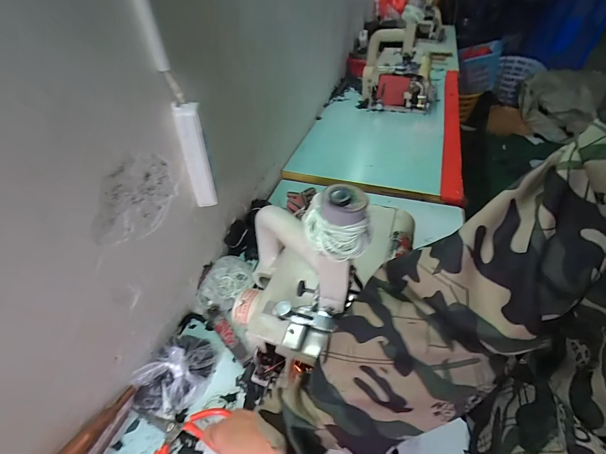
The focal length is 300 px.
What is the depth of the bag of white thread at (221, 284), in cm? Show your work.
Edge pixels: (240, 257), (203, 314)
Physical span across the line of sight ≈ 14.9 cm
Apparent span = √((240 - 203)² + (314 - 257)²) = 68 px
Depth = focal length × physical span / apparent span = 300 × 14.9 / 68 = 65.7 cm
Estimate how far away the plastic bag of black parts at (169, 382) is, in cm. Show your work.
Edge pixels: (138, 408), (211, 343)
Physical span across the line of sight ≈ 16.8 cm
Apparent span = √((211 - 138)² + (408 - 343)²) = 98 px
Depth = focal length × physical span / apparent span = 300 × 16.8 / 98 = 51.4 cm
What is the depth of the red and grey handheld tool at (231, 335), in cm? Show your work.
Edge pixels: (208, 307), (247, 364)
Physical span across the line of sight ≈ 13.4 cm
Apparent span = √((247 - 208)² + (364 - 307)²) = 69 px
Depth = focal length × physical span / apparent span = 300 × 13.4 / 69 = 58.3 cm
